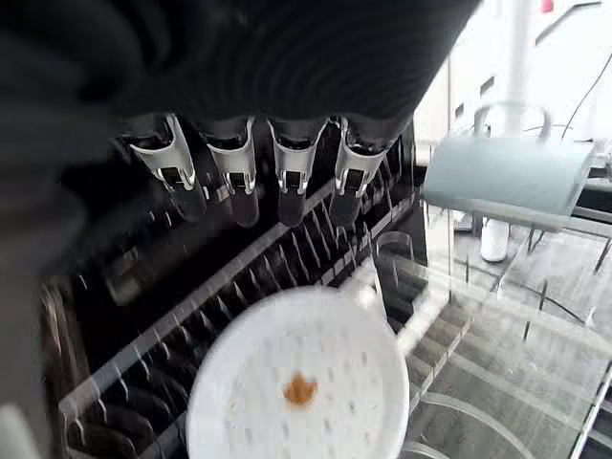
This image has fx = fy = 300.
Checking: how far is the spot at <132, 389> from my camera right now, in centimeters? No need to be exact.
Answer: 27 cm
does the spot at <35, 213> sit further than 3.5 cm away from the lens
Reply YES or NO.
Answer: YES
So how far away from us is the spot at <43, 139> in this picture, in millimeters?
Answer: 64 mm
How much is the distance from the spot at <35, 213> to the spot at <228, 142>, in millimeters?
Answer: 59 mm
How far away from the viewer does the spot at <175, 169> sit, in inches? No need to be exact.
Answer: 4 in
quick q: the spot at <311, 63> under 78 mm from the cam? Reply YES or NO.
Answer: YES
